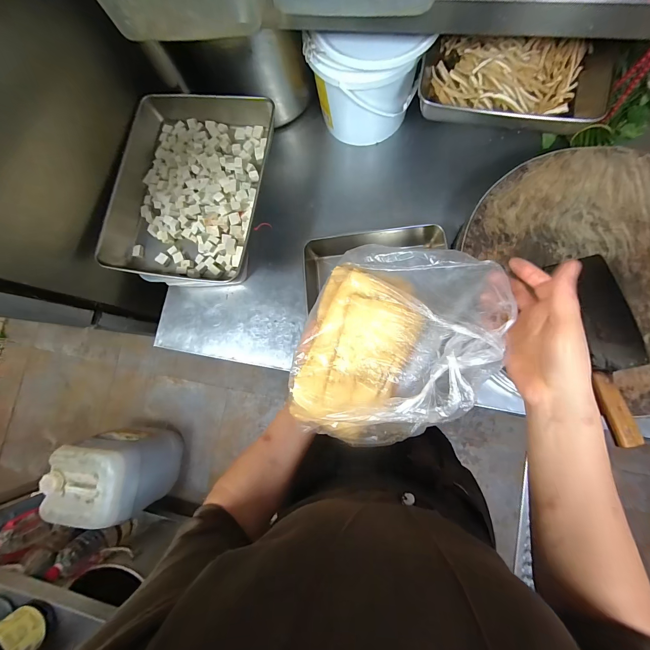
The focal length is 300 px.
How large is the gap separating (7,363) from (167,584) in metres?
1.73

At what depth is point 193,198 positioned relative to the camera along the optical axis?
554mm

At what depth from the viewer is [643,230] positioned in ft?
1.68

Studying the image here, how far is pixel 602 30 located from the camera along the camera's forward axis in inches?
23.61

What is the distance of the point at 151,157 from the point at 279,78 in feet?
1.03

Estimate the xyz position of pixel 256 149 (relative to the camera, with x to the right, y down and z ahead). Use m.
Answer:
(-0.131, -0.335, 0.582)

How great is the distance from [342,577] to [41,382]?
175.1 centimetres

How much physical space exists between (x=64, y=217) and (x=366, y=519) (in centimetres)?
74.0

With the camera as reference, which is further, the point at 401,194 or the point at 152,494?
the point at 152,494

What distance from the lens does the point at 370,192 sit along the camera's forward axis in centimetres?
67.3

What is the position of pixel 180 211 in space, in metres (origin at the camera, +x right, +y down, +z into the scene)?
(-0.262, -0.206, 0.553)

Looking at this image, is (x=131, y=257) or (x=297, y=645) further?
(x=131, y=257)

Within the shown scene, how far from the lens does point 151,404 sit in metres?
1.37

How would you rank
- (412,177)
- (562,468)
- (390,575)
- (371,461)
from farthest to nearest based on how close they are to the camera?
(412,177), (371,461), (562,468), (390,575)

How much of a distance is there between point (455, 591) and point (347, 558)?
0.241 feet

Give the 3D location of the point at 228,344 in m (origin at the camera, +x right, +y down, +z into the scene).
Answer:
(-0.206, 0.042, 0.649)

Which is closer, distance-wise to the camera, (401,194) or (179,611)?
(179,611)

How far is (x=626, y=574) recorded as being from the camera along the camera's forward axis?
26.3cm

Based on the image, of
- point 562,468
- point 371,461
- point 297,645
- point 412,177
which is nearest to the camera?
point 297,645

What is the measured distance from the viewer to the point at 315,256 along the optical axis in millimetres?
638

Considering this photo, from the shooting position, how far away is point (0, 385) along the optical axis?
133.5 cm

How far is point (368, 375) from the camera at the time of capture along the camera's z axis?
13.73 inches

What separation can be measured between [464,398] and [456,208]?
1.612ft
